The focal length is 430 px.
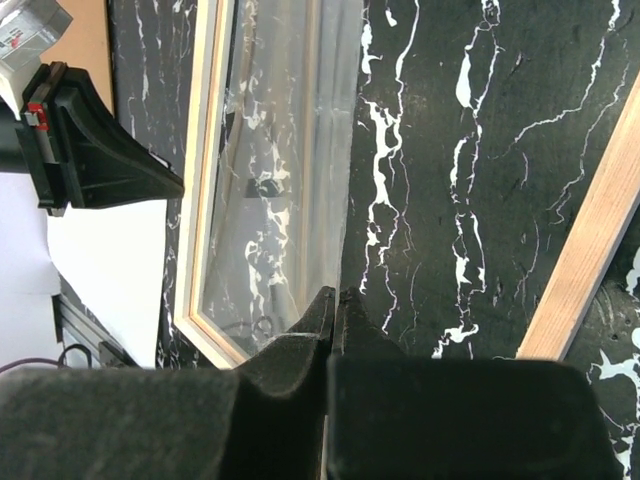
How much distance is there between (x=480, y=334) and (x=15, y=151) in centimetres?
34.5

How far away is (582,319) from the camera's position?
7.69 inches

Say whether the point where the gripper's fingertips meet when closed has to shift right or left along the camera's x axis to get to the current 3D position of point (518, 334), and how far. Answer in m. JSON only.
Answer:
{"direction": "right", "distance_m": 0.099}

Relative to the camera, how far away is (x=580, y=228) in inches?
7.37

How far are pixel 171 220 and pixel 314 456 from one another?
442 millimetres

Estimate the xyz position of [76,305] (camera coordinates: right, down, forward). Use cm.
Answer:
(-40.9, 11.1, 76.9)

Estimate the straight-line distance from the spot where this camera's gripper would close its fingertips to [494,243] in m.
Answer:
0.115

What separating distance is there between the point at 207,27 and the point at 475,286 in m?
0.293

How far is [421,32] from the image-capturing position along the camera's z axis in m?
0.237

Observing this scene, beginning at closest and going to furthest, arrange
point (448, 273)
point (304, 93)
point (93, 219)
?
1. point (448, 273)
2. point (304, 93)
3. point (93, 219)

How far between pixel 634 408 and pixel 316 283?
0.688 ft

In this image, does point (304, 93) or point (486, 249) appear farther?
point (304, 93)

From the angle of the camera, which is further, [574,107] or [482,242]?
[482,242]

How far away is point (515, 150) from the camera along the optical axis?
0.683ft

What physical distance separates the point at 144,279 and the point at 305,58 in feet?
1.177

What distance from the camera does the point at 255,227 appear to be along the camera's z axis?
371mm

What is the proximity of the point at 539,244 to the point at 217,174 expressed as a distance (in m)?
0.287

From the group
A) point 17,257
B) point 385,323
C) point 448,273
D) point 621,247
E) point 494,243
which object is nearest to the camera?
point 621,247

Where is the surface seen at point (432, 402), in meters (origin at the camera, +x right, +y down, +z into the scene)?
(0.008, 0.012, 0.031)

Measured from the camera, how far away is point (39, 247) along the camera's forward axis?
0.796m

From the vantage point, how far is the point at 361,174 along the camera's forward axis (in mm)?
282

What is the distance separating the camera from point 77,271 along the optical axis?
72.4cm

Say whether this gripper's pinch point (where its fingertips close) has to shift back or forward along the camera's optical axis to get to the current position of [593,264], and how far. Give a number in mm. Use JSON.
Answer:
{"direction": "forward", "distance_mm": 37}

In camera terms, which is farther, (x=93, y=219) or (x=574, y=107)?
(x=93, y=219)

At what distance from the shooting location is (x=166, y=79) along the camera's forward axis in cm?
44.0

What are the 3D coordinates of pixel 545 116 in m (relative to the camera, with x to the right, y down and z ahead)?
(0.107, -0.059, 0.196)

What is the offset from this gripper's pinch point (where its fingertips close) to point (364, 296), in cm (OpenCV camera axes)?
(2.5, 1.9, 14.6)
